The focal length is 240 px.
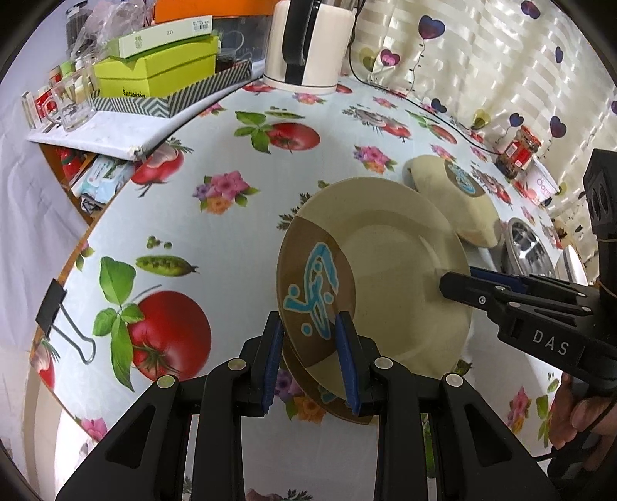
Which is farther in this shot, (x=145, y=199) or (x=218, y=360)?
(x=145, y=199)

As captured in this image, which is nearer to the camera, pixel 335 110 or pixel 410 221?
pixel 410 221

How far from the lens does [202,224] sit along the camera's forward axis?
18.3cm

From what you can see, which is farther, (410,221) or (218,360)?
(410,221)

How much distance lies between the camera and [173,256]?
0.540 feet

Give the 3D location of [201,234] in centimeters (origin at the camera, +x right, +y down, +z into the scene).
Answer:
(-8.5, -2.0, 17.8)

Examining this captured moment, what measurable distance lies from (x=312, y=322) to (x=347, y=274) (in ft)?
0.135

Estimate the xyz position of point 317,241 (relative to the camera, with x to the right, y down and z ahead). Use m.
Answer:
(0.006, -0.010, 0.138)

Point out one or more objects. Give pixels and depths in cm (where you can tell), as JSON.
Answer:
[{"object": "glass mug", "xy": [73, 104]}, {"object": "binder clip", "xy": [58, 320]}, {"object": "red-labelled jar", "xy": [519, 150]}, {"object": "beige plate", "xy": [390, 270], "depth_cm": 15.7}]

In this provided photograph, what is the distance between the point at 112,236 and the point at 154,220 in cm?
4.6

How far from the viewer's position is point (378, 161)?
266mm

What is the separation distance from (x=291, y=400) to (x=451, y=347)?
0.118 metres

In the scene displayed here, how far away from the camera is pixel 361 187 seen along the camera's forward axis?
0.155 m

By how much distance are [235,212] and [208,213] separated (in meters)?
0.025

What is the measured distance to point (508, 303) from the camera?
0.096m

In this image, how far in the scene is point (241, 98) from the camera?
11.78 inches

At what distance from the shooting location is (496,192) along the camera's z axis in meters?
0.321

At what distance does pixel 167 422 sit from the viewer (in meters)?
0.047
